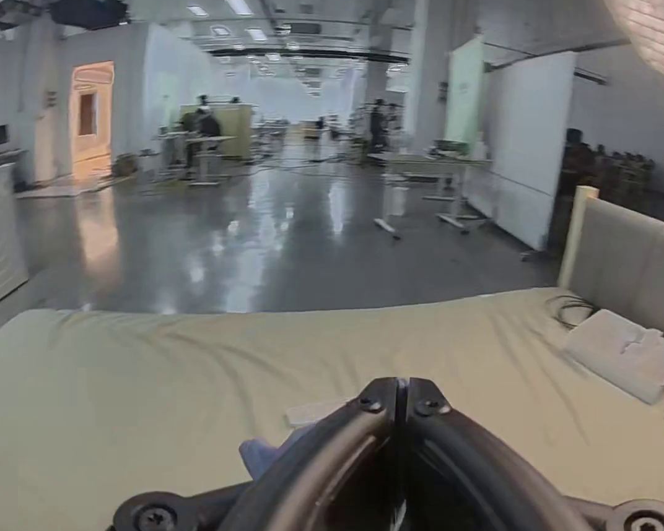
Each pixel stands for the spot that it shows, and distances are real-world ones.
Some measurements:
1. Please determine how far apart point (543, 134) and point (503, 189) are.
0.89 m.
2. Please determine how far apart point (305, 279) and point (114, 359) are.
1.66 m.
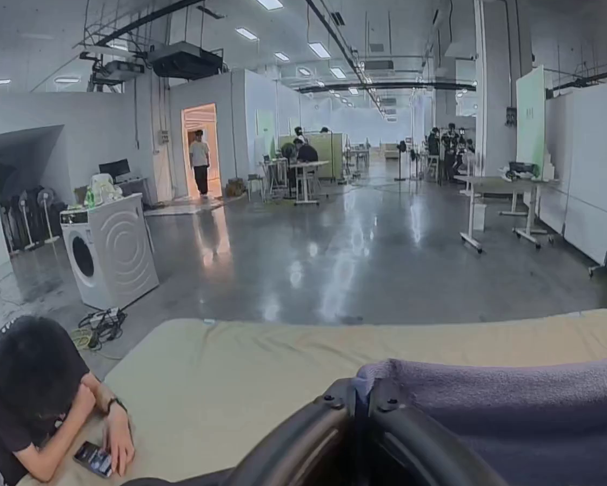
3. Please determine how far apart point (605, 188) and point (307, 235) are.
3.40 m.
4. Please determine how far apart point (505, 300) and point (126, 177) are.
7.73 m.
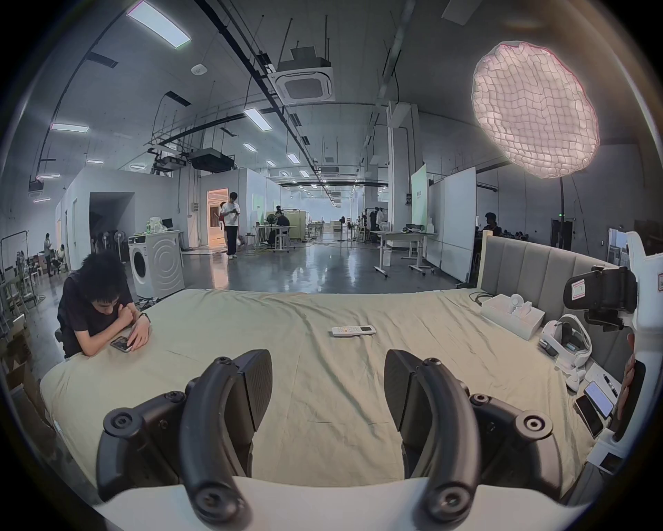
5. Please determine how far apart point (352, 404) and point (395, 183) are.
6.18 m.
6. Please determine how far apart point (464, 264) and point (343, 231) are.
4.61 m.
